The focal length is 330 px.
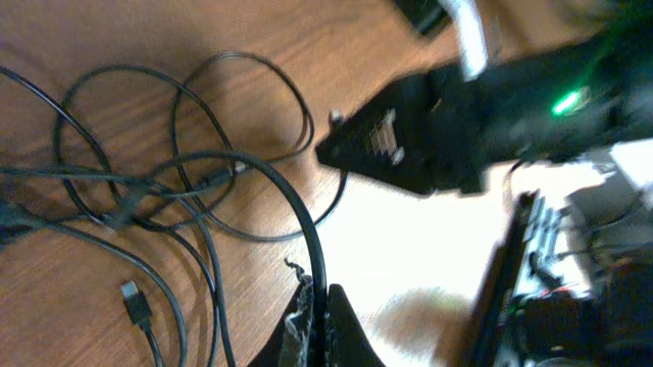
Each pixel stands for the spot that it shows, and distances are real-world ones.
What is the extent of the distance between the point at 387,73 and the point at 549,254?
0.298 m

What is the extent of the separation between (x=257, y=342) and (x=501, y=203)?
36.1 centimetres

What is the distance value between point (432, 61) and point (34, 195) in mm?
439

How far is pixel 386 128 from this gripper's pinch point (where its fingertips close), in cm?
12.1

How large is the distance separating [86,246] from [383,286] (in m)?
0.220

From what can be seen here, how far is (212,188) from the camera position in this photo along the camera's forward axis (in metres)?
0.233

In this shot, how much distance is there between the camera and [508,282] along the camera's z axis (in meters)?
0.360

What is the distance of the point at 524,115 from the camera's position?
162mm

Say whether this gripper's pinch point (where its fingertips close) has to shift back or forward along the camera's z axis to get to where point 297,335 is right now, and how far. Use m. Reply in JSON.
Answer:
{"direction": "back", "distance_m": 0.030}

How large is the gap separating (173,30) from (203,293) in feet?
0.652

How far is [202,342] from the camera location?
20.3 cm

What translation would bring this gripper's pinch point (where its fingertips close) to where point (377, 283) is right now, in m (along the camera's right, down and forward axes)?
(0.044, 0.053, 0.193)

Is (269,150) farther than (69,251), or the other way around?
(269,150)

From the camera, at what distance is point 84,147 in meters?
0.199

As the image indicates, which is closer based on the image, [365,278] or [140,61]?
[140,61]

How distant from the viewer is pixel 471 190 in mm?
166

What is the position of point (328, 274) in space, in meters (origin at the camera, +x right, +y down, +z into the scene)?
(0.000, 0.074, 0.270)

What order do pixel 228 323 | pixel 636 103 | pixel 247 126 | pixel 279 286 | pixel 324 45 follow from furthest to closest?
1. pixel 324 45
2. pixel 247 126
3. pixel 279 286
4. pixel 228 323
5. pixel 636 103

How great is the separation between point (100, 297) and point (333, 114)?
230mm

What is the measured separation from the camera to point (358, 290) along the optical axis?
0.906 feet

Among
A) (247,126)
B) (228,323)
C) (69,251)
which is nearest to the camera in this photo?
(69,251)

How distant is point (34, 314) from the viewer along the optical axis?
0.166 m

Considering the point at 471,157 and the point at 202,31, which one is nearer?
the point at 471,157

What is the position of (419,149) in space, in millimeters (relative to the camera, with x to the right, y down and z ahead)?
(49, -18, 176)

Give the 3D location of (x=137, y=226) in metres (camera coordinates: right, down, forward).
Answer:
(-0.117, 0.026, 0.202)

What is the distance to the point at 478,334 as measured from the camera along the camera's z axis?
338 millimetres

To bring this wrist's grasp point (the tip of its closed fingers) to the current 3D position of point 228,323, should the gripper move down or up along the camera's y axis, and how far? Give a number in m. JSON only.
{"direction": "down", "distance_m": 0.057}
